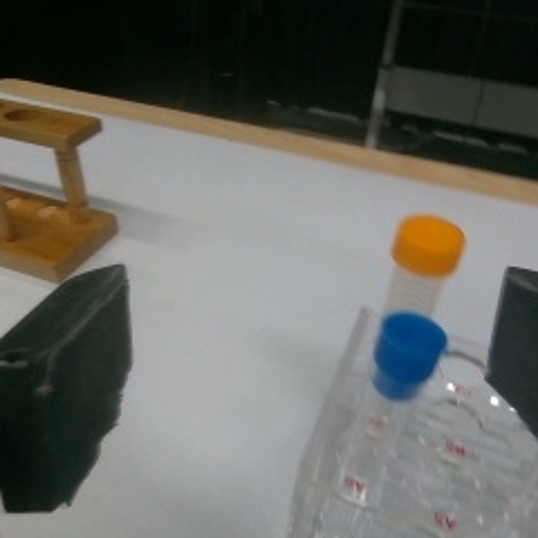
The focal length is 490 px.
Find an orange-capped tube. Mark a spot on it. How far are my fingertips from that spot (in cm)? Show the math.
Where the fingertips would meet: pixel (300, 296), depth ≈ 11.2 cm
Orange-capped tube: pixel (429, 240), depth ≈ 14.8 cm
Ahead = object depth - fingertip depth = 14.8 - 11.2 = 3.6 cm
Right of the fingertips ≈ 4.2 cm
Down from the fingertips ≈ -1.5 cm
Distance = √(ahead² + right² + down²) = √(3.6² + 4.2² + (-1.5)²) = 5.7 cm
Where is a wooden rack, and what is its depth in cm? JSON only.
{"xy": [23, 229], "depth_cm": 32.9}
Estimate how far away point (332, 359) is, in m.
0.269
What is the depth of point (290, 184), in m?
0.428
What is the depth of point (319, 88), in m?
2.221
